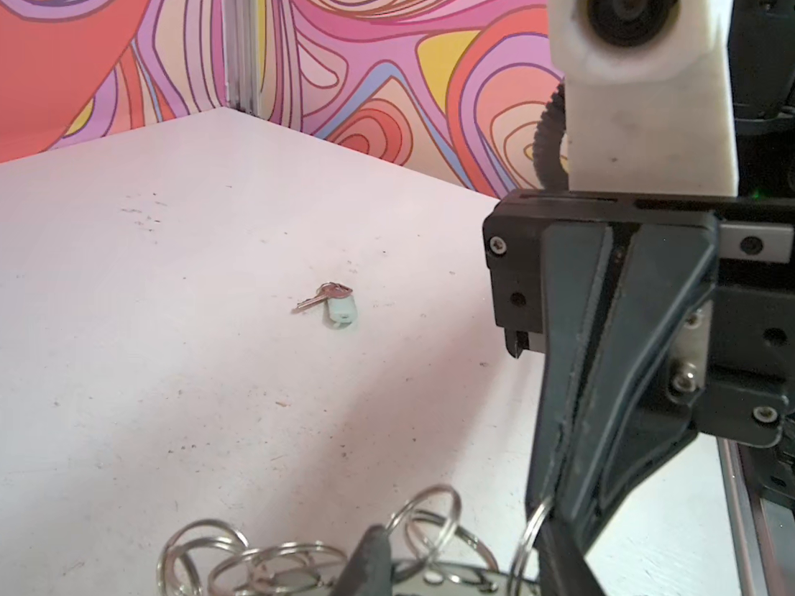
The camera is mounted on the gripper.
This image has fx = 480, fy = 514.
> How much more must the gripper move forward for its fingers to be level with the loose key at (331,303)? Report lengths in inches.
11.3 inches.
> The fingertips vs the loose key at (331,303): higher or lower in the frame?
Lower.
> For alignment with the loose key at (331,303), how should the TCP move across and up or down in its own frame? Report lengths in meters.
0.110 meters to the left and 0.110 meters down.
